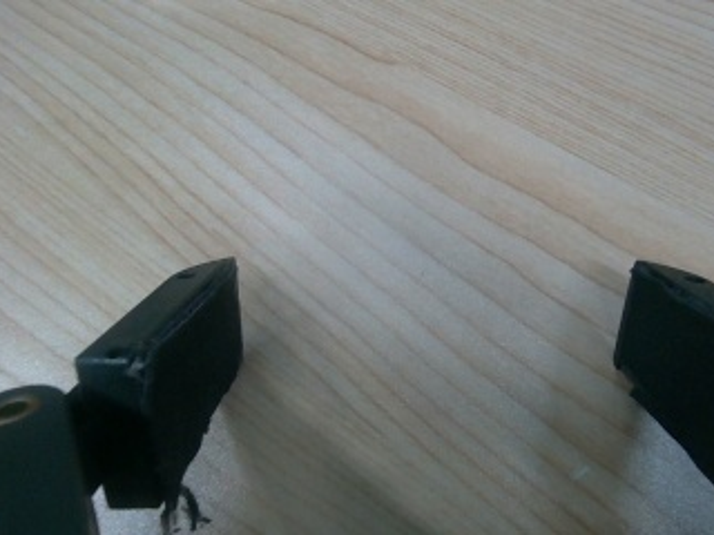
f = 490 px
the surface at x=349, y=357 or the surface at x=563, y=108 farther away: surface at x=563, y=108
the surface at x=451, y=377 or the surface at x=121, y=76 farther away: surface at x=121, y=76
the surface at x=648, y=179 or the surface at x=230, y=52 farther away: surface at x=230, y=52
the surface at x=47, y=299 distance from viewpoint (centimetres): 14
